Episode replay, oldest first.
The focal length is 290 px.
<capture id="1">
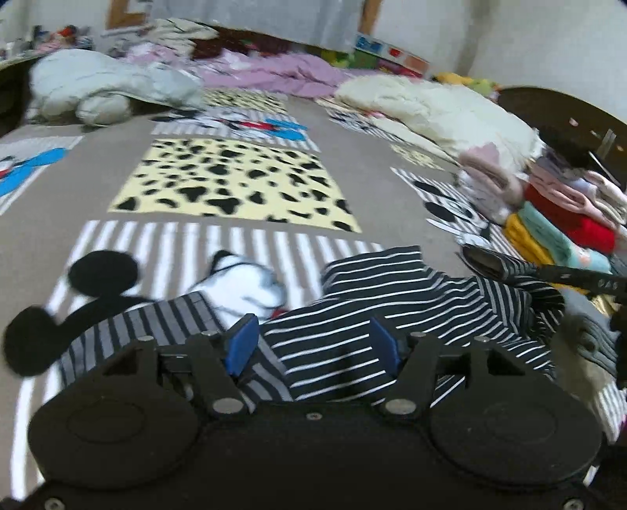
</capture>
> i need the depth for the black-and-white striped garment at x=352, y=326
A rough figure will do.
22 centimetres
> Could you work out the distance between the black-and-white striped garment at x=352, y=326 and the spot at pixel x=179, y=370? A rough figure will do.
16 centimetres
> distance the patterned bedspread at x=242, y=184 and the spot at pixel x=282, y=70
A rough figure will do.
99 centimetres
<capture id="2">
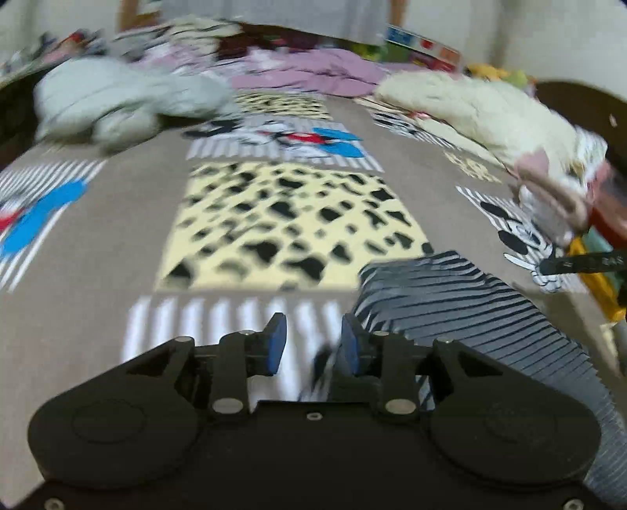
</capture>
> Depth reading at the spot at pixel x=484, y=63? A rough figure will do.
136 centimetres
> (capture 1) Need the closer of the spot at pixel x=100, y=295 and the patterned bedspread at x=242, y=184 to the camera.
The spot at pixel x=100, y=295
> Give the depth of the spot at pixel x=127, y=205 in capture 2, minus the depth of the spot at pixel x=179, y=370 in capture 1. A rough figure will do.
23 centimetres
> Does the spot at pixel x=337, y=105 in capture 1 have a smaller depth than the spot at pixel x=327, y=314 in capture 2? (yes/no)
No
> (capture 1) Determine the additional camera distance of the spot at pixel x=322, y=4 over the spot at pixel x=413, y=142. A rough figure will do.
24 centimetres
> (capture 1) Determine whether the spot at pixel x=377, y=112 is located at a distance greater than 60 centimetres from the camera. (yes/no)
Yes
